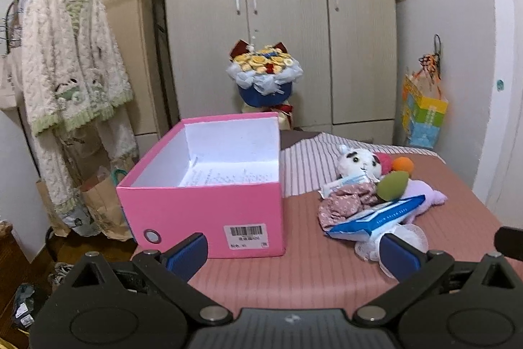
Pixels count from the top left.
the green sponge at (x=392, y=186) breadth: 6 centimeters
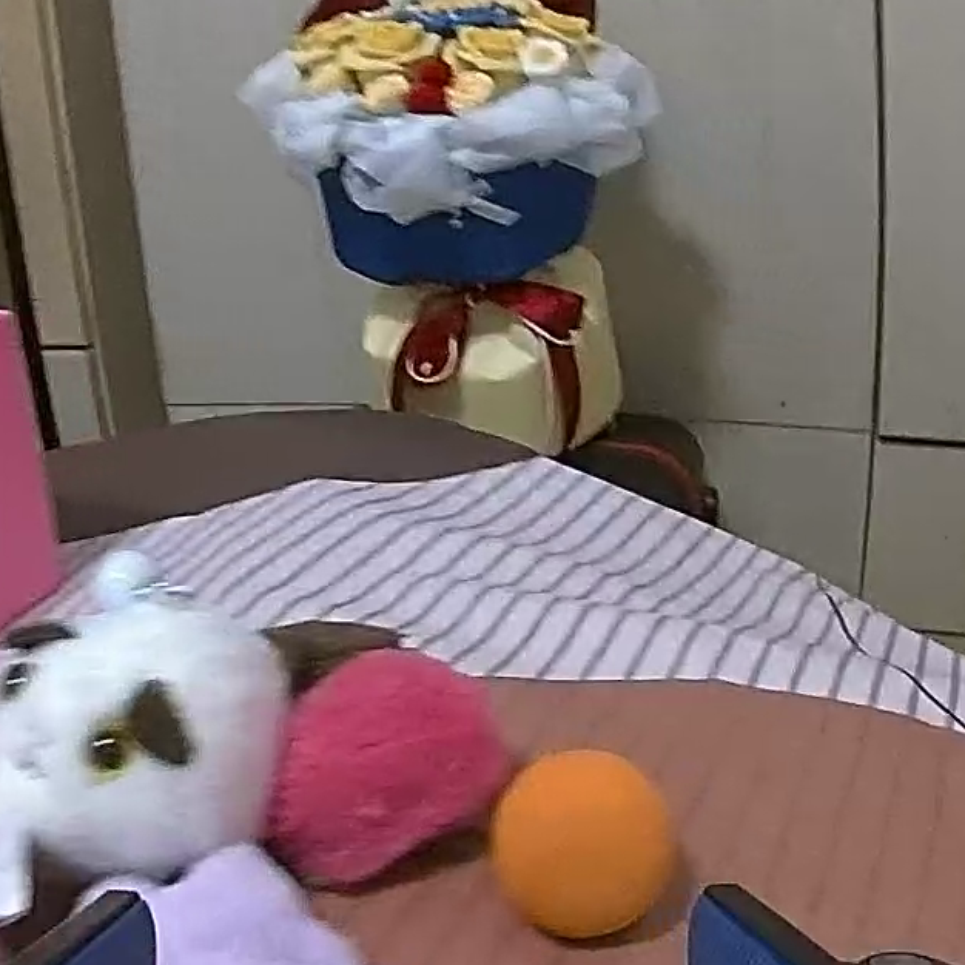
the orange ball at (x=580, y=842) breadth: 4 centimeters
